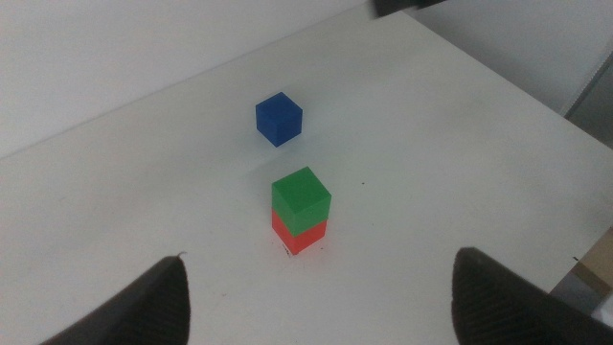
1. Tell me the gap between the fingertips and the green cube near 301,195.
~36.6 cm
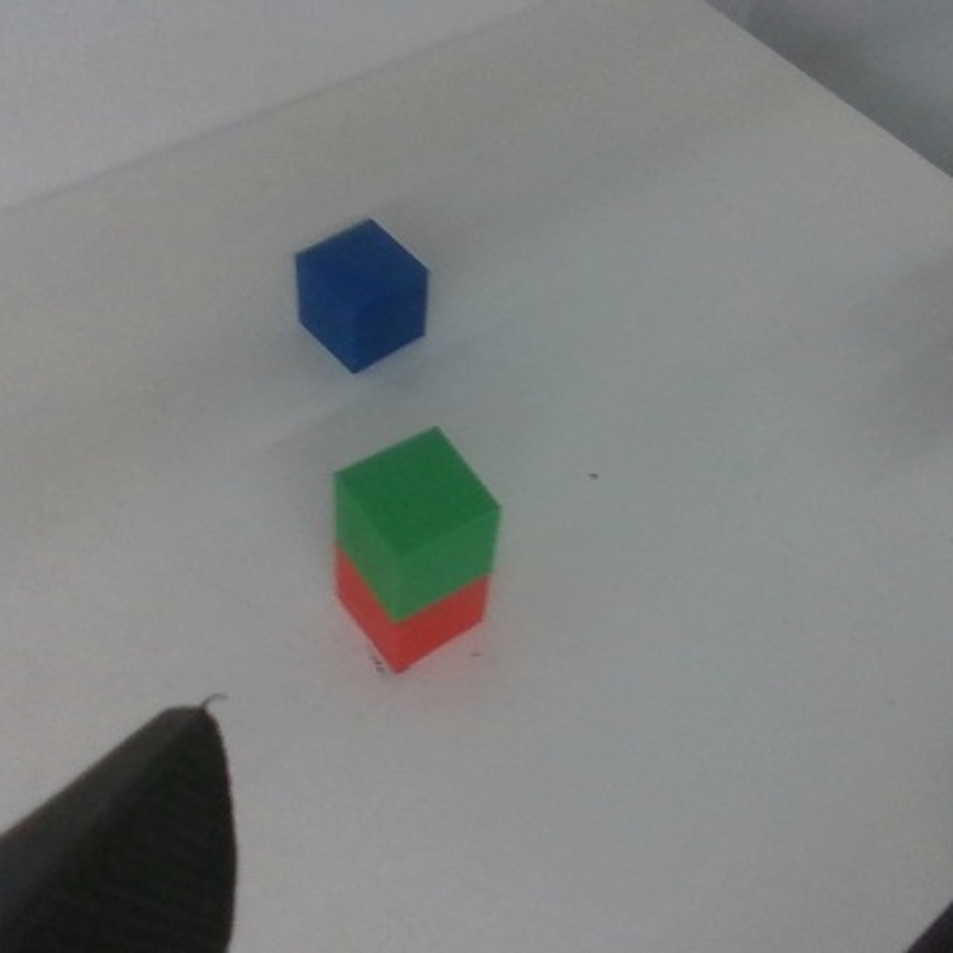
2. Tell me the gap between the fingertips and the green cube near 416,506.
~36.9 cm
